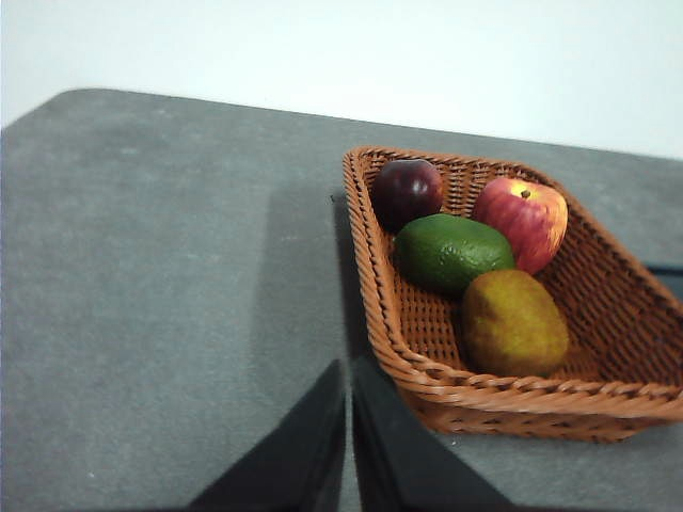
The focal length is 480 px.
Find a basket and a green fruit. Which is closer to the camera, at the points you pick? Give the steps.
Basket: pixel (617, 386), depth ≈ 21.7 cm
Green fruit: pixel (444, 250), depth ≈ 32.0 cm
Depths: 21.7 < 32.0
Closer to the camera: basket
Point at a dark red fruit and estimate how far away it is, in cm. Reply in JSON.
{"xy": [407, 192], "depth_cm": 38.7}
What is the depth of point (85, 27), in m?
0.612
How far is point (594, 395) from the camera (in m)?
0.216
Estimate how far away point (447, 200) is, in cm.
45.4
